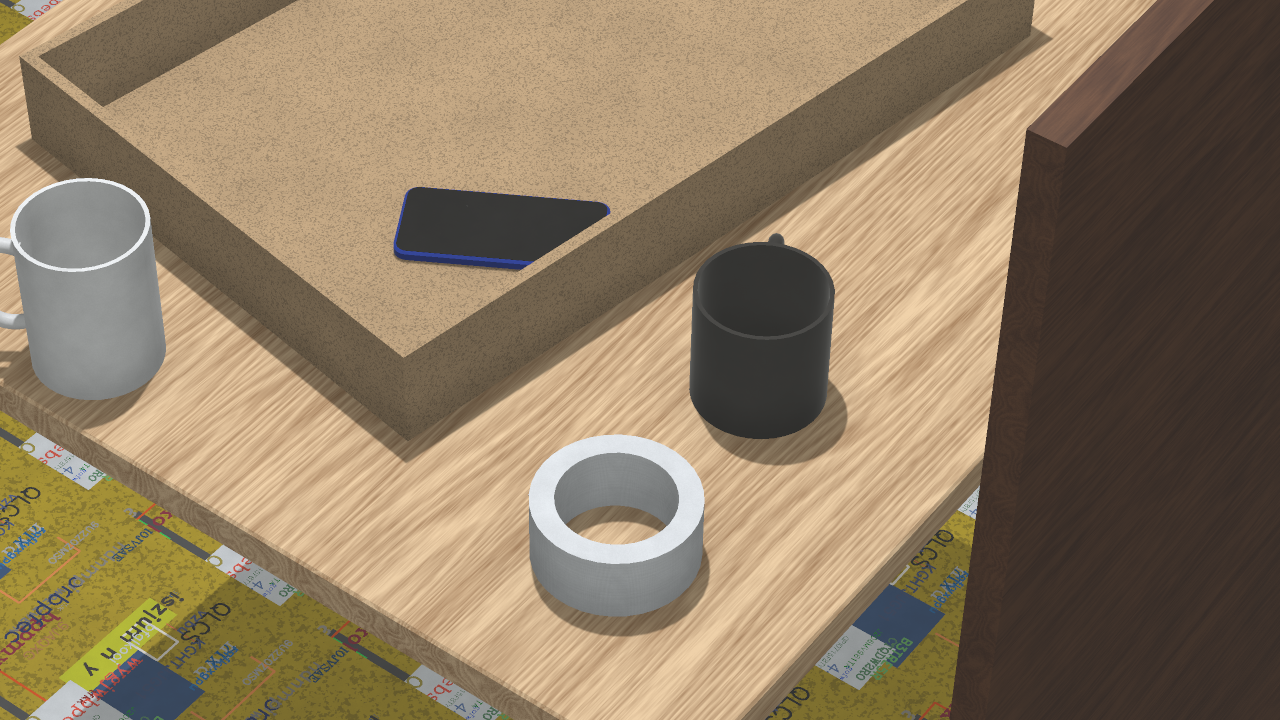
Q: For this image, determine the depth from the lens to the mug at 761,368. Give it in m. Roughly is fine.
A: About 2.0 metres.
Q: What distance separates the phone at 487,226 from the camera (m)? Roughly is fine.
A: About 2.2 metres.
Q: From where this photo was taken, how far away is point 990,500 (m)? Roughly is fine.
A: About 1.5 metres.
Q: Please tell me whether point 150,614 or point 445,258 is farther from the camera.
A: Point 150,614.
